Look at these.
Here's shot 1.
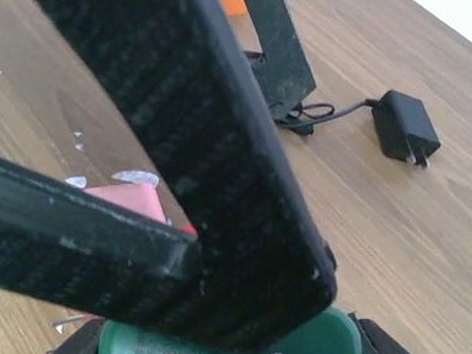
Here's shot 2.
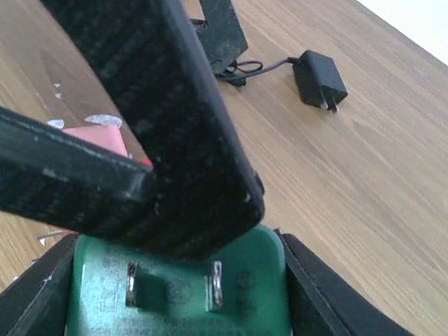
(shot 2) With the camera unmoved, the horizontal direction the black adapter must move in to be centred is left.
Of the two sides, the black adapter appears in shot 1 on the right.
